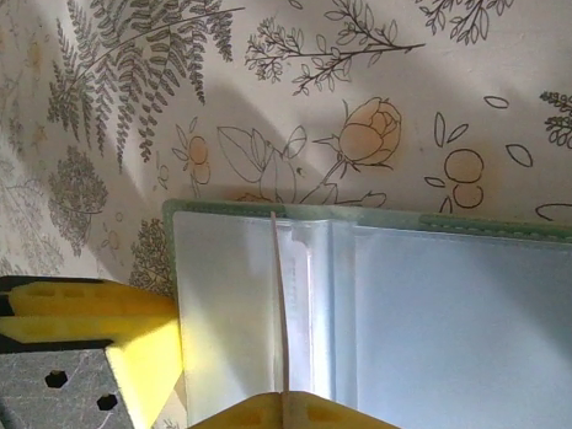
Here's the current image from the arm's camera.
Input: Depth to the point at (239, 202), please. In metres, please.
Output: Around 0.161 m.
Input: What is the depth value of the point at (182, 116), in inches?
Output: Maybe 7.0 in.
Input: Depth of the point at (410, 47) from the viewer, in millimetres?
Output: Roughly 113 mm from the viewpoint.
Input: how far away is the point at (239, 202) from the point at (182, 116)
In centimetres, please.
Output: That's roughly 4.2 cm.
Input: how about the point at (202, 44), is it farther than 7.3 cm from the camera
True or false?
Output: True
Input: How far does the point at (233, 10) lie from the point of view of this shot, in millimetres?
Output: Maybe 153 mm.
